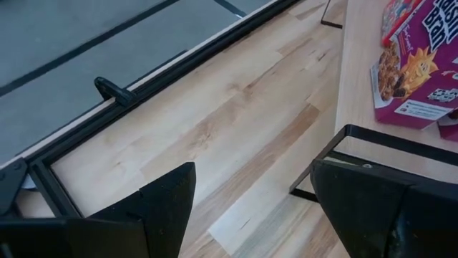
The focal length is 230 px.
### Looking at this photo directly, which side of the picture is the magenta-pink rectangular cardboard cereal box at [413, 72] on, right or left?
right

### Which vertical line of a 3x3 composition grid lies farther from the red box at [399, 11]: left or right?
left

